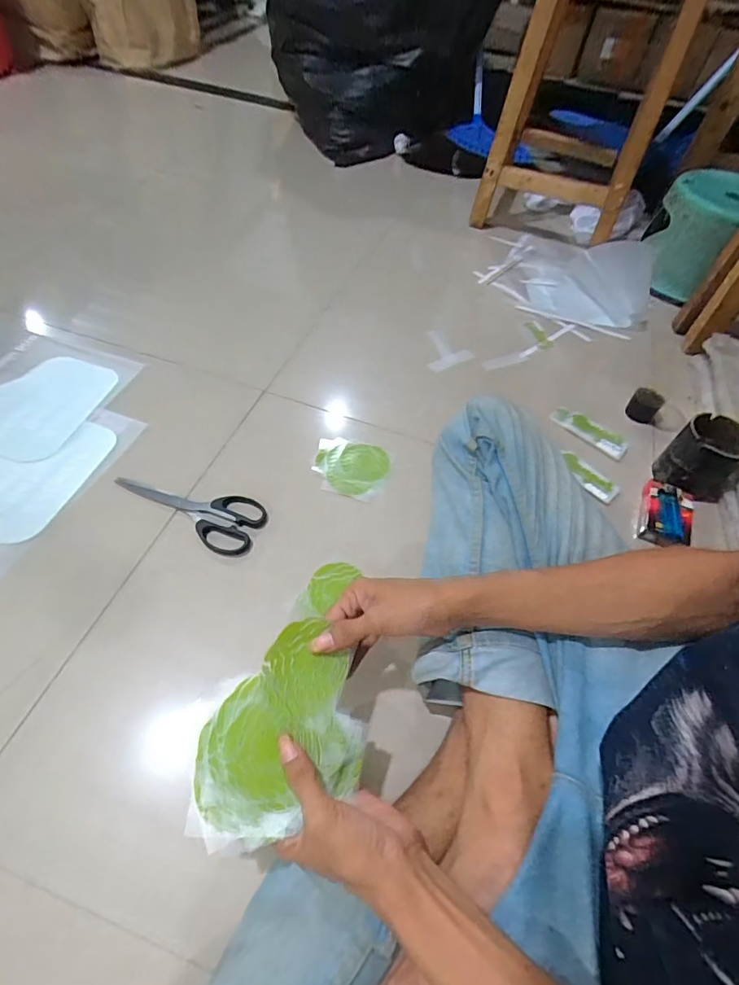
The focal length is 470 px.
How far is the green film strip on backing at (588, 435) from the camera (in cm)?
73.2
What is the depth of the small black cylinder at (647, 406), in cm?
75.8
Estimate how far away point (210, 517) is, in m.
0.59
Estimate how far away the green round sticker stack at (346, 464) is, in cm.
64.4
